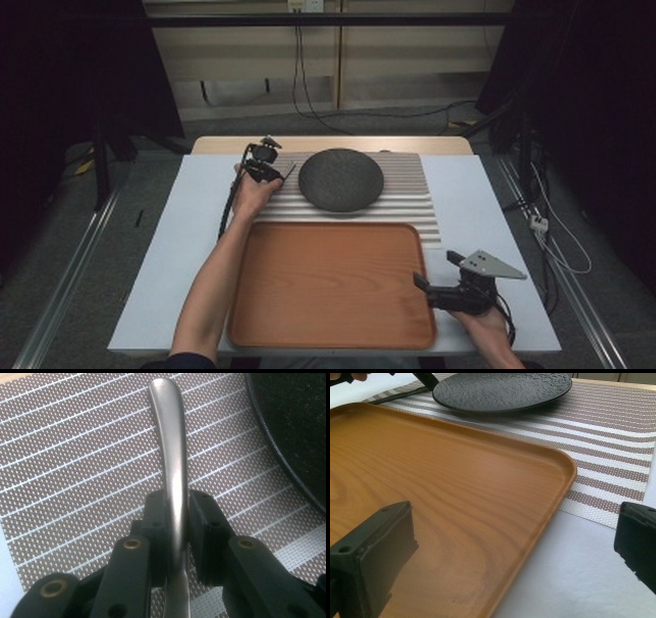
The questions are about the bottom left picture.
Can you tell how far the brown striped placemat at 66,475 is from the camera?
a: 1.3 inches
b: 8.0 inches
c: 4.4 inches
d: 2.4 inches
c

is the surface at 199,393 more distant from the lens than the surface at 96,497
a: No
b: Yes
b

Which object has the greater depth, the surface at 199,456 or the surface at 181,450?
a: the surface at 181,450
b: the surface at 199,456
b

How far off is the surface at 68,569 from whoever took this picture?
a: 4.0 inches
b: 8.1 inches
a

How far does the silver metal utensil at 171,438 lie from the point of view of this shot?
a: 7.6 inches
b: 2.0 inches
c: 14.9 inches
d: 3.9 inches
d

